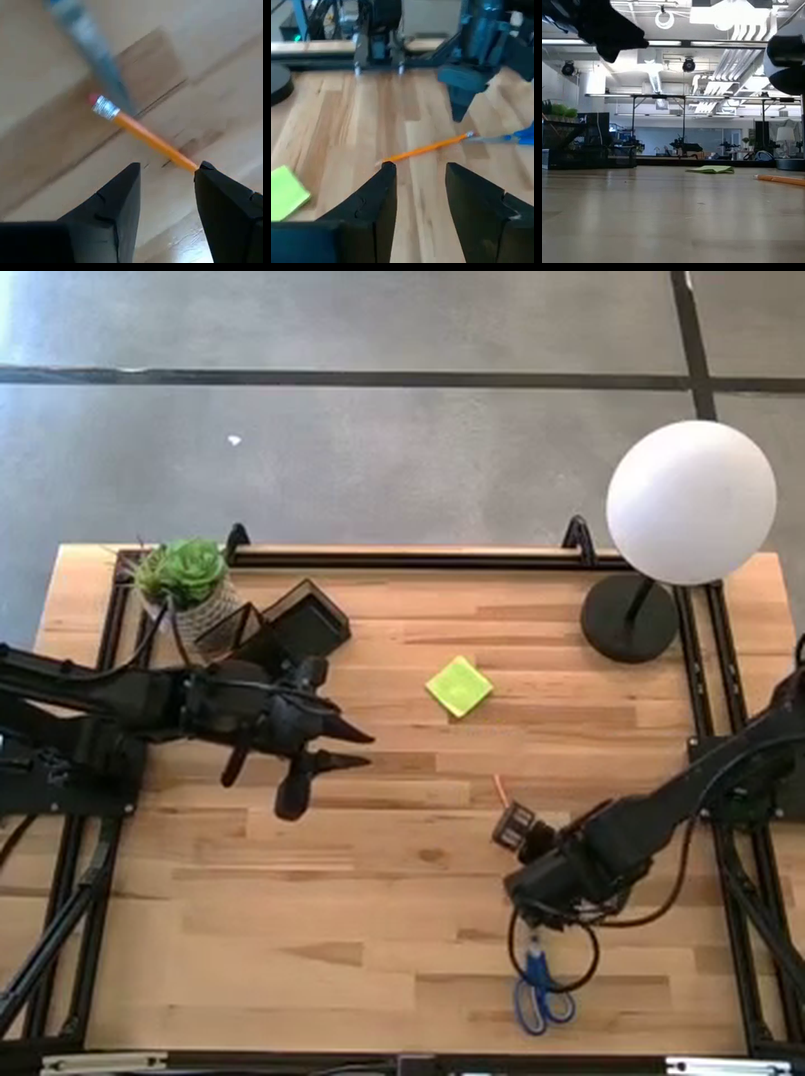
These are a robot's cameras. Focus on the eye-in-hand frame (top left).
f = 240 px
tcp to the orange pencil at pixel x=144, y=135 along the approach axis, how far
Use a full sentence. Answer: Depth-wise, along the approach, the orange pencil at pixel x=144, y=135 lies in front of the fingers by 5cm.
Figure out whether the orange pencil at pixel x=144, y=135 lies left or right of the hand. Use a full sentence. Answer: Aligning the TCP with the orange pencil at pixel x=144, y=135 requires a shift to the left.
